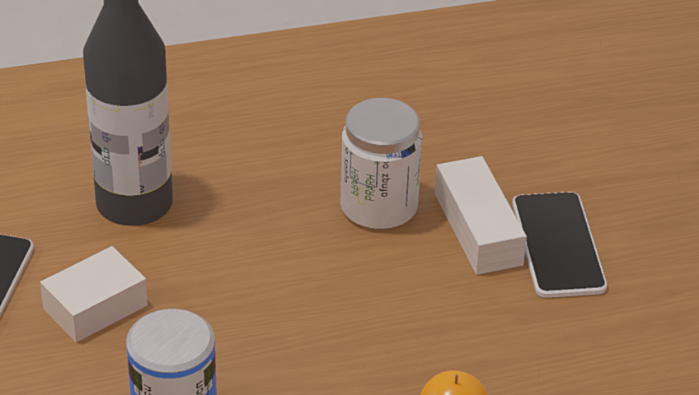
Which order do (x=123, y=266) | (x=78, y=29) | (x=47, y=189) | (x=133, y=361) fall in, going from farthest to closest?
1. (x=78, y=29)
2. (x=47, y=189)
3. (x=123, y=266)
4. (x=133, y=361)

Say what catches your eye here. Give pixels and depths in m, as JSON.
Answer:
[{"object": "jar", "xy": [381, 163], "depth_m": 1.837}]

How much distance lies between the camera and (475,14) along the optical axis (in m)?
2.17

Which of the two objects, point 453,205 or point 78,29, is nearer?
point 453,205

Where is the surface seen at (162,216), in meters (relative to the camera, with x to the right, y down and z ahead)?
(-0.183, 0.018, 1.907)

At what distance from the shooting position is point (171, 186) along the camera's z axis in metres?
1.91

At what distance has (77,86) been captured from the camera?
205.7 centimetres

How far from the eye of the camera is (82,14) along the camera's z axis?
3.21 metres

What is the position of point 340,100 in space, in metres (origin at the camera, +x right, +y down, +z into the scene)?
(-0.009, -0.102, 2.049)

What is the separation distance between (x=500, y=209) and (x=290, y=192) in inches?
8.51

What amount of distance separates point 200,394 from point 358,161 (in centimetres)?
31.7

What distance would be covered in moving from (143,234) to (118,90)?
0.554 feet

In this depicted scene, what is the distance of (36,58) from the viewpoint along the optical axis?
3119mm

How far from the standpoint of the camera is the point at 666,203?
193.9 centimetres

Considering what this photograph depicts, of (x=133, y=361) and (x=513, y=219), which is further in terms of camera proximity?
(x=513, y=219)

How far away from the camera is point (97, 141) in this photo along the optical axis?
1.84 metres

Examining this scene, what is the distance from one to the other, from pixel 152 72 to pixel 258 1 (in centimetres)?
148.0

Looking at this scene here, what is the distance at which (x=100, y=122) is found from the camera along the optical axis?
181.8 cm
